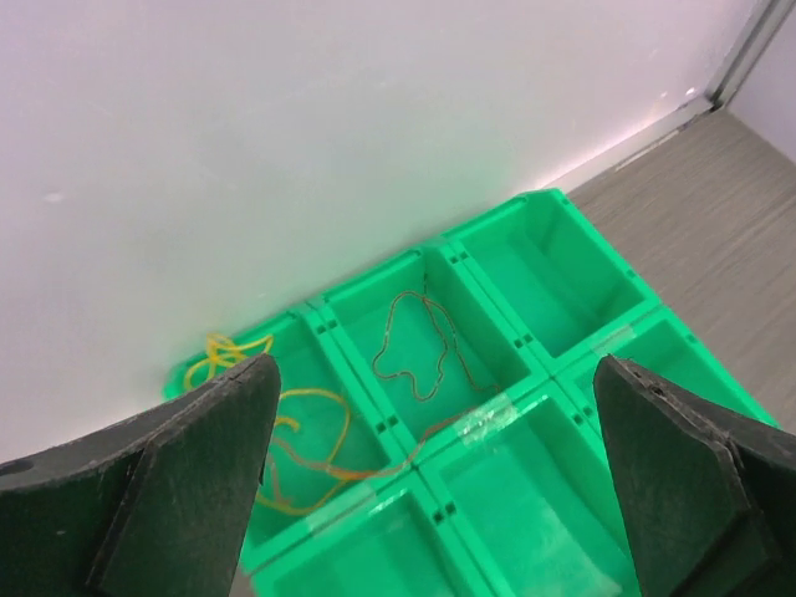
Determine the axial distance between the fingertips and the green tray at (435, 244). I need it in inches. 10.0 in.
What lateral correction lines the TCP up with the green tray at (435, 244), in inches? Left: 0.5 in.
